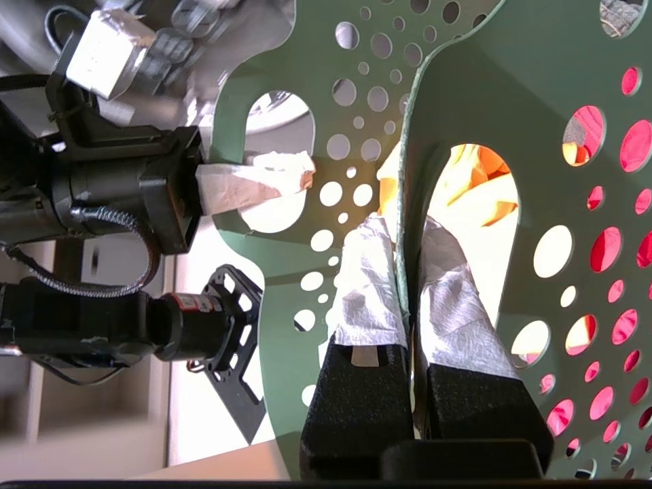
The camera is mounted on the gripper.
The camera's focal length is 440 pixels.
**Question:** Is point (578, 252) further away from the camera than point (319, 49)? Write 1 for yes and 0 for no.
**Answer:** 0

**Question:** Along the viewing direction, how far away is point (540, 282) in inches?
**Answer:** Approximately 6.1 inches.

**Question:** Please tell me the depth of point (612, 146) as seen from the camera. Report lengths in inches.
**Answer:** Approximately 5.8 inches.

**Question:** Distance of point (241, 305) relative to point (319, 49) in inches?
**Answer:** Approximately 16.5 inches.

